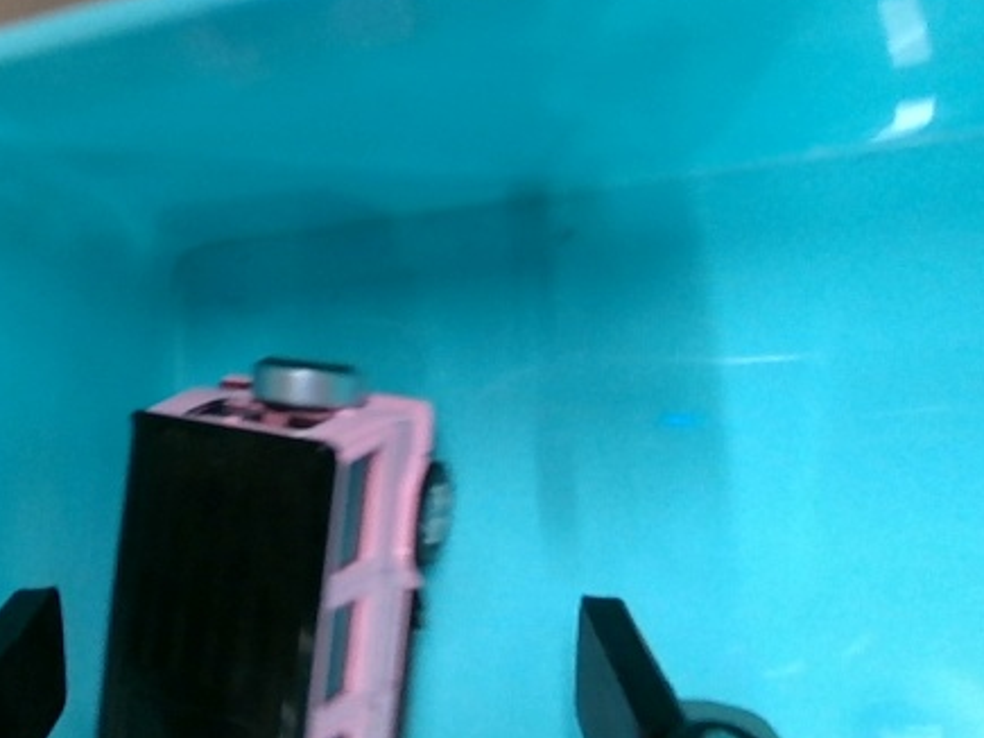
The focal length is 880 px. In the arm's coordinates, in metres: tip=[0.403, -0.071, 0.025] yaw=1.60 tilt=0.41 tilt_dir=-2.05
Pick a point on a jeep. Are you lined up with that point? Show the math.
Jeep: pixel (268, 632)
Spot straight below the gripper: (328, 614)
Gap right in the picture: about -0.004 m
Gap up in the picture: about 0.001 m
Picture right, in the arm's axes = (cos(yaw), sin(yaw)) = (cos(1.60), sin(1.60)) = (-0.029, 1.000)
Picture up, in the arm's axes = (-sin(yaw), cos(yaw)) = (-1.000, -0.029)
Move = gap right * picture right + gap up * picture up = -0.004 * (-0.029, 1.000) + 0.001 * (-1.000, -0.029) = (-0.001, -0.004) m
Target = tip + move = (0.403, -0.071) + (-0.001, -0.004) = (0.402, -0.075) m
Length of the move = sqrt((-0.001)^2 + (-0.004)^2) = 0.004 m
Lined up (within 0.02 m)? 0.004 < 0.02, so yes
